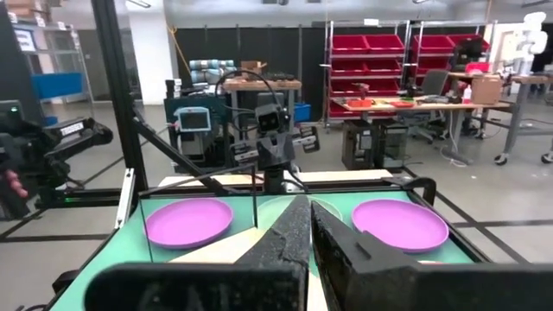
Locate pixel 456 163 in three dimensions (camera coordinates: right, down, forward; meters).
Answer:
(1.999, 0.082, 3.108)

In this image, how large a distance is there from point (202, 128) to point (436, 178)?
2336 mm

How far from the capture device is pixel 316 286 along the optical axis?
1.341ft

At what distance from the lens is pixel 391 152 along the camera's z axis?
295.1cm

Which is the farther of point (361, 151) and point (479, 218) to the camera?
point (361, 151)

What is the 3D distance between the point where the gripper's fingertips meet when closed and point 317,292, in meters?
0.341

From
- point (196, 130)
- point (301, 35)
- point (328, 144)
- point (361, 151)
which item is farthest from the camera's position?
point (301, 35)

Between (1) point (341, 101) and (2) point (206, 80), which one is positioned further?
(1) point (341, 101)

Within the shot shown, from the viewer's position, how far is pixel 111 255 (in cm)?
54.0

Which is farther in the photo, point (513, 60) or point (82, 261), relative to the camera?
point (513, 60)

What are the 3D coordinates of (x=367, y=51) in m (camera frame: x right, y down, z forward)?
(1.315, -1.546, 4.097)

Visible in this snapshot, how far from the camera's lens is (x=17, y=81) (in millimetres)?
2551

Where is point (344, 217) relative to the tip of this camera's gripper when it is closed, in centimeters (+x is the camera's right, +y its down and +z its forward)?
(14.1, 12.1, 53.2)

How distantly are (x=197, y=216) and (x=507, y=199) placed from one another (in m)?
2.719

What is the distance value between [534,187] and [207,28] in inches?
176.60

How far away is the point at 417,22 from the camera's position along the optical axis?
4184mm

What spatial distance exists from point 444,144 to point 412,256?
365.7 centimetres

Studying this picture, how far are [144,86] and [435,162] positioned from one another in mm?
4608

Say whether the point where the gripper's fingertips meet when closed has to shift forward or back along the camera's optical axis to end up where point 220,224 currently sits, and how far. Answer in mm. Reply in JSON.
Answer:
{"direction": "forward", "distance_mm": 505}

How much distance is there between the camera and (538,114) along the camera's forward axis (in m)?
3.464

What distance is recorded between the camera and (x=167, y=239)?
57.2cm

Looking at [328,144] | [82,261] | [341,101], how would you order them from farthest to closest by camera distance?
1. [328,144]
2. [341,101]
3. [82,261]

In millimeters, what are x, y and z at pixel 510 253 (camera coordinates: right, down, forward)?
(1450, 608, 1729)

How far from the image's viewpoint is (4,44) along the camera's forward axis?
2416 mm

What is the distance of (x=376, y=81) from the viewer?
4197 millimetres

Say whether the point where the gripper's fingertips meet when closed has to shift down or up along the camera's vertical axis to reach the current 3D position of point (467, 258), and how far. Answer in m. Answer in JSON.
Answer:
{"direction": "down", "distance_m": 0.169}

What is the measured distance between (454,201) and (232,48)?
3.666m
